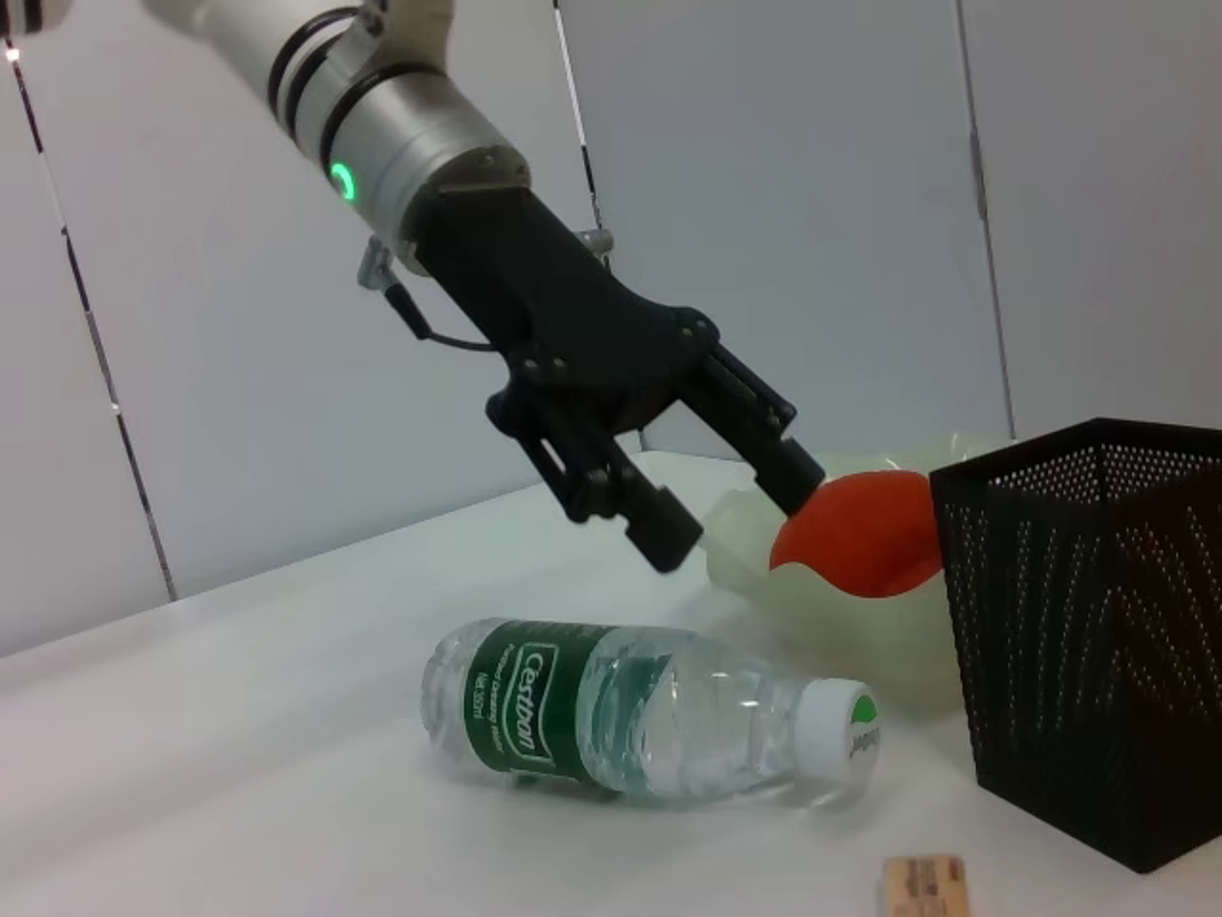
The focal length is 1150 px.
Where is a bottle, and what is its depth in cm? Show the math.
Position in the image: (631, 709)
Opposite edges: (645, 801), (655, 628)
Size in pixels = sqrt((655 - 645)**2 + (801 - 628)**2) = 173 px
Real size ~ 5.7 cm
Distance = focal length * real size / size in pixels = 1150 * 5.7 / 173 = 37.9 cm
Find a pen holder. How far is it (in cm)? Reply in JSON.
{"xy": [1108, 633], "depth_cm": 31.3}
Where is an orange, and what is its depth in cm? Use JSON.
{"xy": [869, 537], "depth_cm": 50.9}
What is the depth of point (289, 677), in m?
0.636
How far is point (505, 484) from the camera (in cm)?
98.2
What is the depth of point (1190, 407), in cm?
58.2
